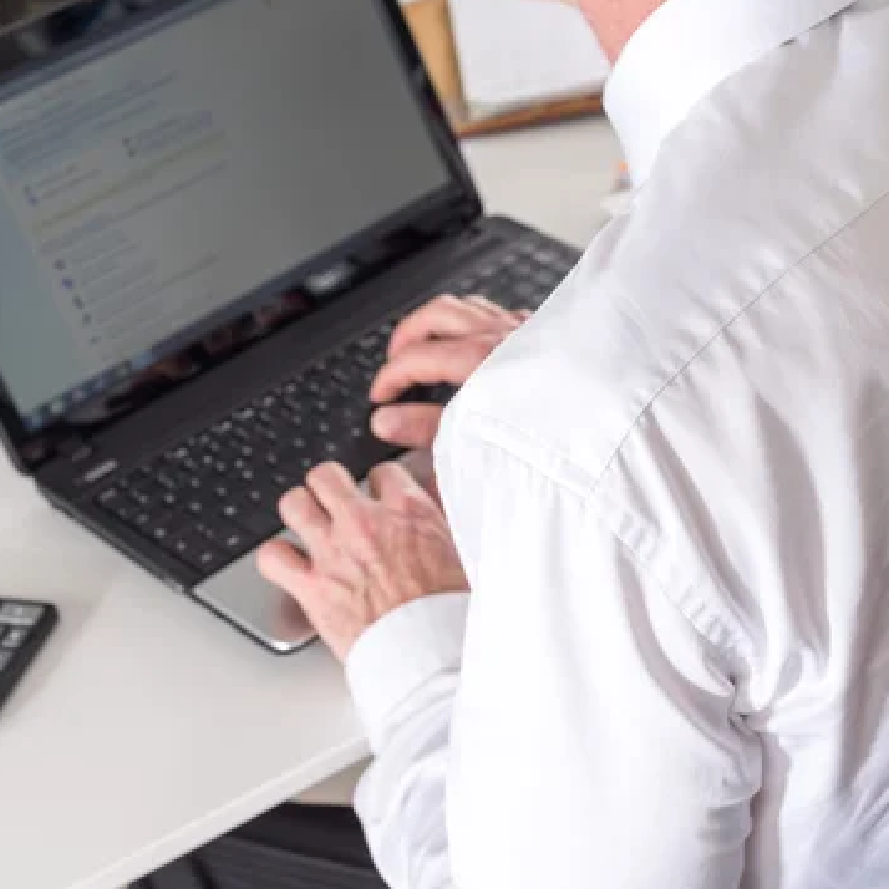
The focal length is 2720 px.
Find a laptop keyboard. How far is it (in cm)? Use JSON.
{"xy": [292, 434], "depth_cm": 169.2}
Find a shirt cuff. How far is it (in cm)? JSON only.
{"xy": [404, 656], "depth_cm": 149.8}
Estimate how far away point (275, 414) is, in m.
1.708
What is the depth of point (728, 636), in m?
1.252
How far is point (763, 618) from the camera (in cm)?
125.7
